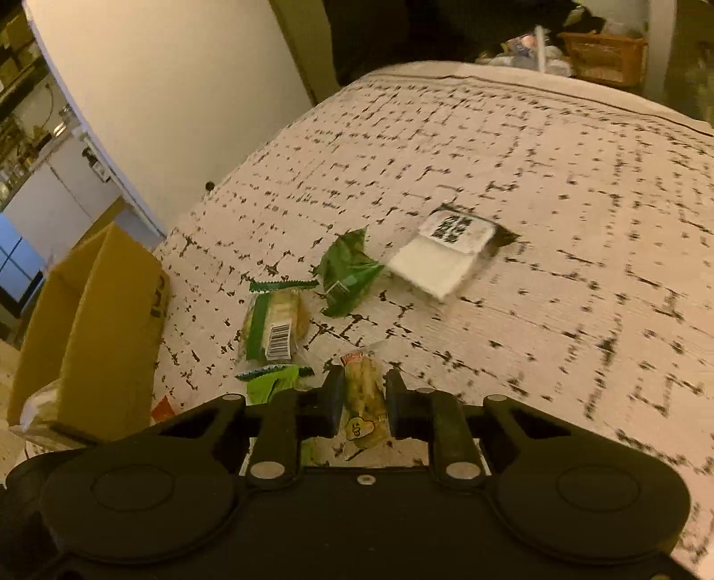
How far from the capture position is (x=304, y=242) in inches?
11.20

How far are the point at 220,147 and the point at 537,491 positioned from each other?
57.76 inches

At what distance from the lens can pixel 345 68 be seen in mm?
563

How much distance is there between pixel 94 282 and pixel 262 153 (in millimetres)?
290

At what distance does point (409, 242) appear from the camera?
0.22 m

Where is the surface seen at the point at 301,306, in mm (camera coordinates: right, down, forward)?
(-46, 9, 234)

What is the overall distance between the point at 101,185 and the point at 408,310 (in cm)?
246.6

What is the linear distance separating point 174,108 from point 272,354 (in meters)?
1.26

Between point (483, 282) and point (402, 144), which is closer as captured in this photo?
point (483, 282)

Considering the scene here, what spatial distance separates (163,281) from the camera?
0.30 metres

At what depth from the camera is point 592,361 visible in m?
0.14

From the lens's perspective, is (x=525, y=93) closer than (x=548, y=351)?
No

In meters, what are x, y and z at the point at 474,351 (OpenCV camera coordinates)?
(0.059, 0.032, 0.176)

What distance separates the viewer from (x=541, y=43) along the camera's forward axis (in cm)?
40.8

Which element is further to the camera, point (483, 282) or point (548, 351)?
point (483, 282)

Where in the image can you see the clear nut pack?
[363, 402]

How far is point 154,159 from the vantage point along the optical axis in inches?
39.65

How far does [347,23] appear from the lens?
1.514 feet
